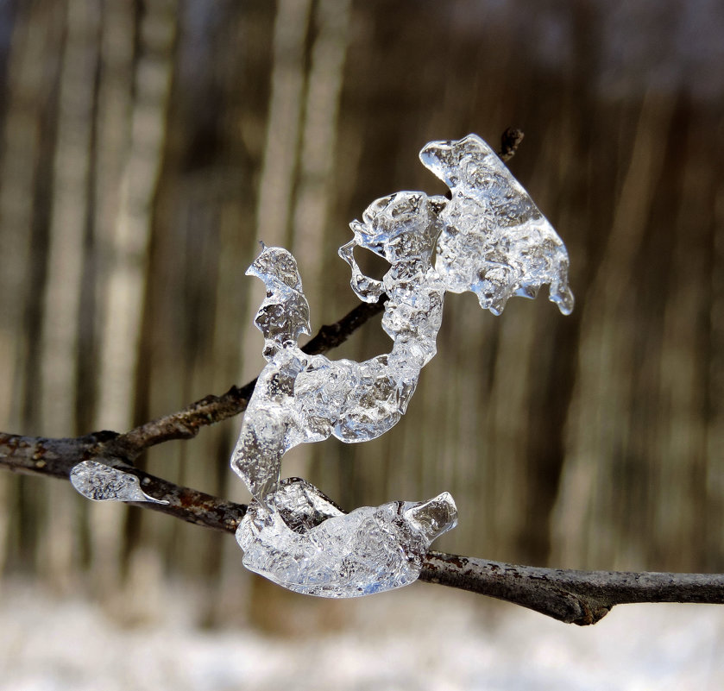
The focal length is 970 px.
**What's the camera depth reading for the ice wing shape located at (340, 542) (millimetres)? Answer in JSON.**
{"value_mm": 163}

**Is the spot at pixel (512, 232) less than 94 mm from the camera? Answer in JSON.**
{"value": false}

**What's the distance from my viewpoint to the thin twig located at (232, 398) (millimetres)? Answer in JSON.**
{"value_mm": 163}

**Give the depth of the spot at pixel (347, 425) relative to the camera. Answer in millimetres. Answer in JSON.**
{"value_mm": 170}

**Quick one: depth of the ice droplet located at (108, 483) (millimetres)? Answer in JSON.**
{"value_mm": 158}

**Distance of the spot at pixel (530, 220) from the lens (millimetres)? Answer in JSON.**
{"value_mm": 168}

